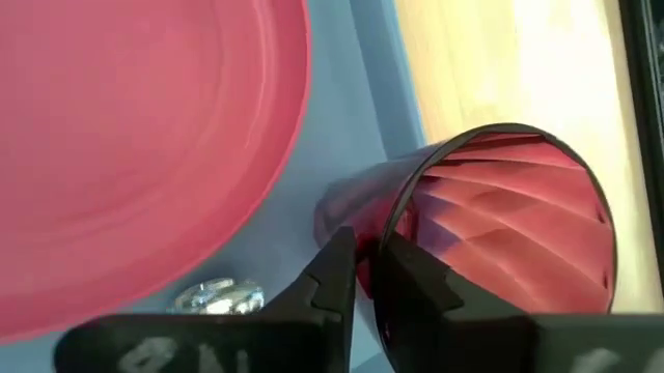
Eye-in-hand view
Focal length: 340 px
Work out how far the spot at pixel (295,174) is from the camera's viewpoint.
roughly 0.205 meters
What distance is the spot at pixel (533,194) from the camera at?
roughly 0.140 meters
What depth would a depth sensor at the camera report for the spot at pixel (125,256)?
roughly 0.150 meters
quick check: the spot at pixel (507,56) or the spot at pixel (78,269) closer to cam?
the spot at pixel (78,269)
